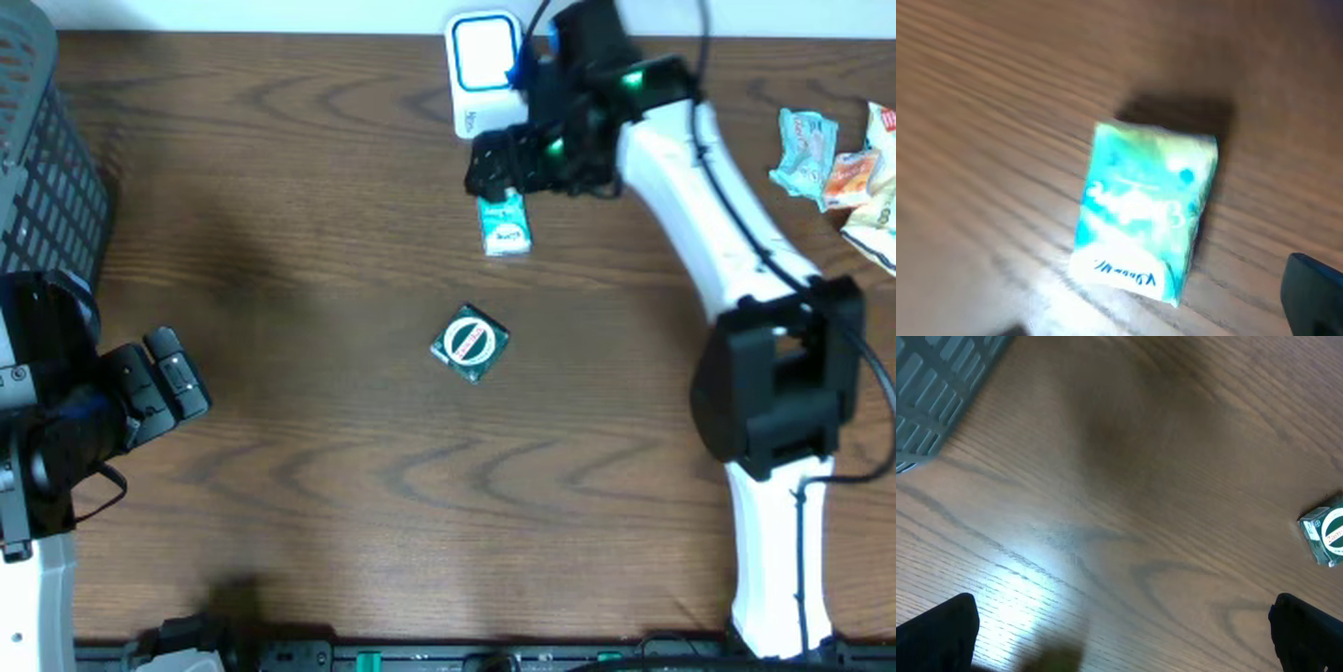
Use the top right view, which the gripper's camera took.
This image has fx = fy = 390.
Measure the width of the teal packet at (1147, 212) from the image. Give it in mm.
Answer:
51 millimetres.
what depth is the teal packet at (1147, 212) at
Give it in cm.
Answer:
16.4 centimetres.
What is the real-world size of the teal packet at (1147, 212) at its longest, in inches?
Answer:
2.9 inches.
